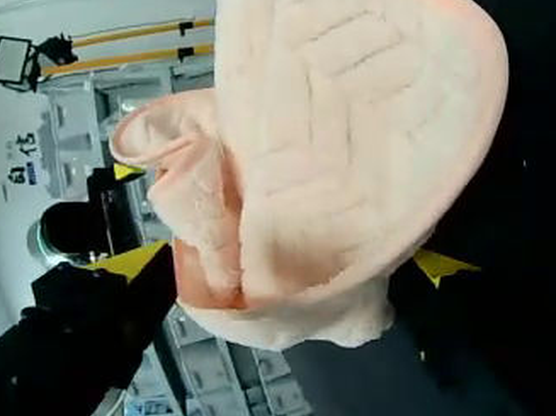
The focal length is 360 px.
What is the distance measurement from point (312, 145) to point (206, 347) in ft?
7.347

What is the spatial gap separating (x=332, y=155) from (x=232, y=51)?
0.086 meters

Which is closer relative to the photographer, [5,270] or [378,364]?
[378,364]

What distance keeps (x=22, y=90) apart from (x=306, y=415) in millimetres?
2760

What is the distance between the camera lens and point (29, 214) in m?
2.248

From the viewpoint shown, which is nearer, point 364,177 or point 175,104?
point 364,177

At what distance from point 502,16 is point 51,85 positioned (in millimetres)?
2032

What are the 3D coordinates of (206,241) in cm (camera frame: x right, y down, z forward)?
(-3.3, 1.6, 16.4)

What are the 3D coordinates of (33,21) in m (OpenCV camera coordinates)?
(-1.842, -1.244, 1.916)

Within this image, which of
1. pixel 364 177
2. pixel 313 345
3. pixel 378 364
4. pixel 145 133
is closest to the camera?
pixel 364 177

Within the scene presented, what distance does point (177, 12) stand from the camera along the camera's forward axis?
6.960ft

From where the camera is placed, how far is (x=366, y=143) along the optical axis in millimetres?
102

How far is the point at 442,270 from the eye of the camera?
3.76 inches

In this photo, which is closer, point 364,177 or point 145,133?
point 364,177

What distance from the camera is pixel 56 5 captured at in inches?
75.82

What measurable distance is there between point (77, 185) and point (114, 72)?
668mm

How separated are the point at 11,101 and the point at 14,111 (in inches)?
3.32

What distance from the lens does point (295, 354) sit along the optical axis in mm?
569

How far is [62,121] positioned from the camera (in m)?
1.696

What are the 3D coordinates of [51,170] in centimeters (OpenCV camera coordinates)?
(-163.1, -18.2, 221.9)

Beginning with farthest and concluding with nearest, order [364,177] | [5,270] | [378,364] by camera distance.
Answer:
[5,270]
[378,364]
[364,177]

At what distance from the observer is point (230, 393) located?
85.40 inches

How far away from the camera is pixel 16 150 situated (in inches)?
83.85
